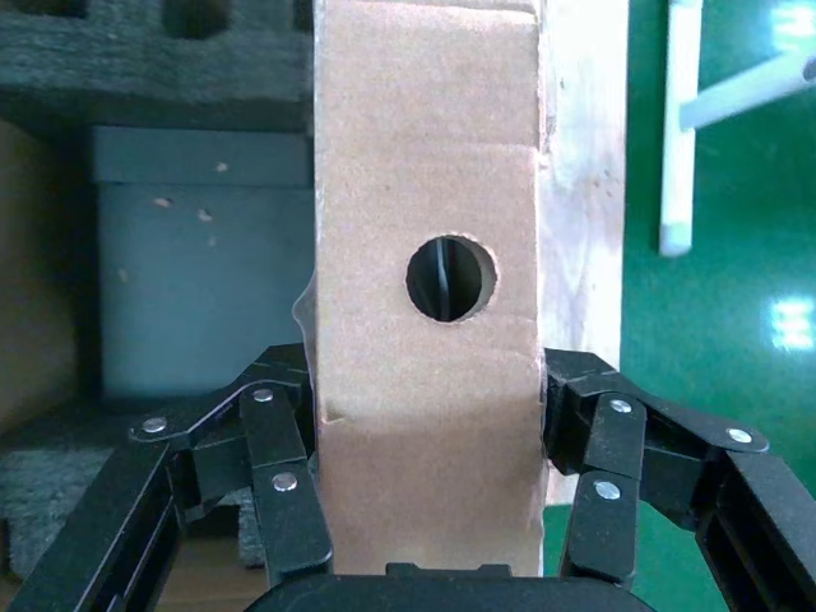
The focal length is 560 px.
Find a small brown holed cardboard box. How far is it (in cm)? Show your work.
Location: (427, 109)
Edge pixels: (316, 288), (535, 286)
Size in the image = √((535 − 316)² + (288 − 286)²) = 219 px
Physical size ≈ 4.7 cm
Distance from the camera = focal length × physical size ÷ size in the image = 560 × 4.7 ÷ 219 = 12.0 cm
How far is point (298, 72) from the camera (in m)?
0.347
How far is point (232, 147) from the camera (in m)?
0.409
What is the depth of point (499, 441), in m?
0.122
